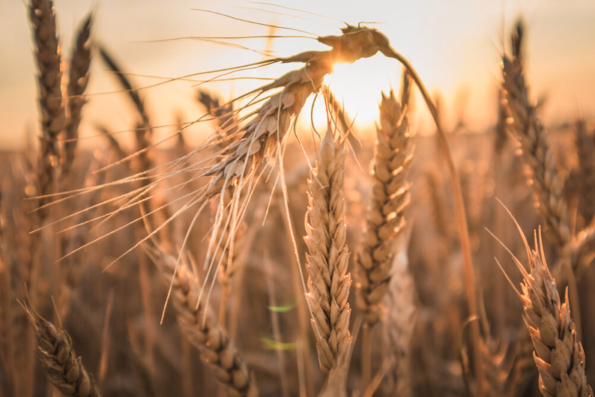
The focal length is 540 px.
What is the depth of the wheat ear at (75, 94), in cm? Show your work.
Endpoints: (85, 18), (67, 175)
True span ≈ 7.2 cm
Apparent span = √((85 - 67)² + (175 - 18)²) = 158 px
Depth = focal length × true span / apparent span = 540 × 7.2 / 158 = 24.6 cm
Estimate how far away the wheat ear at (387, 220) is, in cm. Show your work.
Endpoints: (404, 86), (368, 326)
True span ≈ 8.9 cm
Apparent span = √((404 - 368)² + (326 - 86)²) = 243 px
Depth = focal length × true span / apparent span = 540 × 8.9 / 243 = 19.8 cm
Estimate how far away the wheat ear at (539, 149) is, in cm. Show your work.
Endpoints: (511, 36), (562, 248)
True span ≈ 9.3 cm
Apparent span = √((562 - 511)² + (248 - 36)²) = 218 px
Depth = focal length × true span / apparent span = 540 × 9.3 / 218 = 23.0 cm
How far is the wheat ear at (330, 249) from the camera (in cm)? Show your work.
Endpoints: (328, 127), (335, 368)
True span ≈ 7.6 cm
Apparent span = √((335 - 328)² + (368 - 127)²) = 241 px
Depth = focal length × true span / apparent span = 540 × 7.6 / 241 = 17.0 cm
